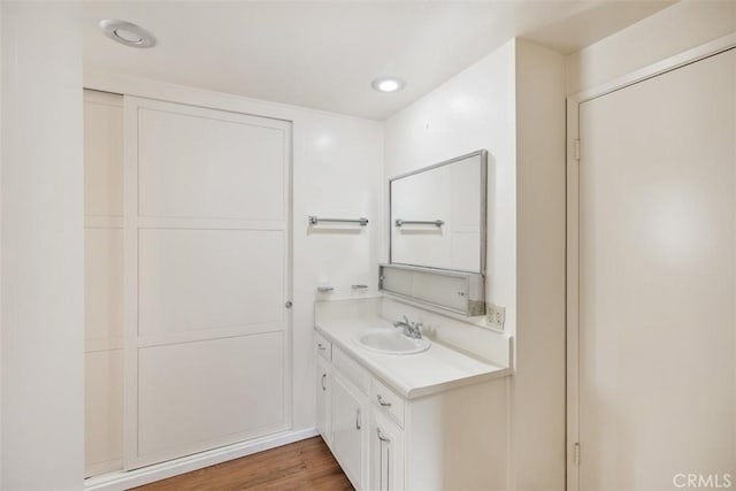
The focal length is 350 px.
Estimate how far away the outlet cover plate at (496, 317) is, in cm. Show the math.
Edges: (487, 302), (503, 329)
Physical size: about 14.9 cm
Size in the image = sqrt((503 - 487)^2 + (329 - 302)^2) = 31 px
Distance from the camera = focal length * physical size / size in the image = 350 * 14.9 / 31 = 168.2 cm
